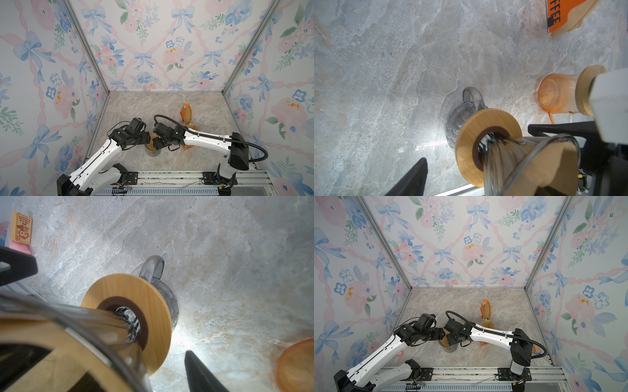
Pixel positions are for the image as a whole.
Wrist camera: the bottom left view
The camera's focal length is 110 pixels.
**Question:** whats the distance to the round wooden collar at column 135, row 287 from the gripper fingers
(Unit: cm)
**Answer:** around 5.7 centimetres

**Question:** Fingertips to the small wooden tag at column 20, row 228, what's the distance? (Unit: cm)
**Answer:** around 39.1 centimetres

